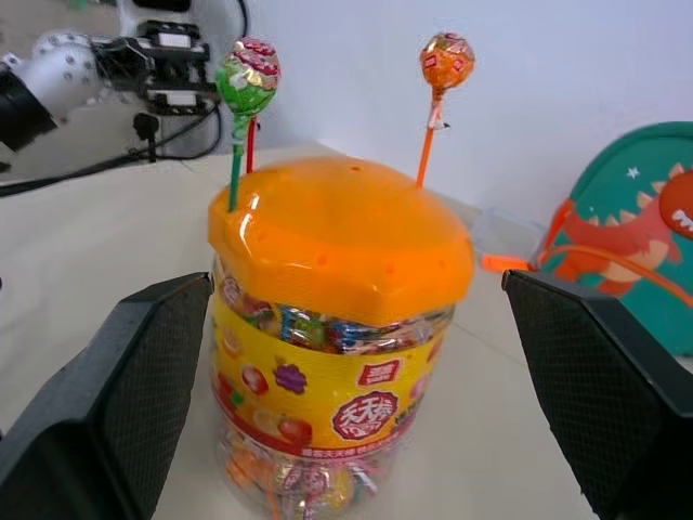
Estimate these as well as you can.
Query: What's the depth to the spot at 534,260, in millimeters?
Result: 616 mm
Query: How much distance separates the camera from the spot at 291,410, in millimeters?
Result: 219 mm
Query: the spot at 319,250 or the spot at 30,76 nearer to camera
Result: the spot at 319,250
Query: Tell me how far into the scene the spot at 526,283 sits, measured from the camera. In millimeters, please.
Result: 92 mm
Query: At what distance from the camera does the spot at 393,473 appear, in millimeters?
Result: 318 mm
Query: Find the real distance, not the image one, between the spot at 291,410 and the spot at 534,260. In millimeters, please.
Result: 506 mm
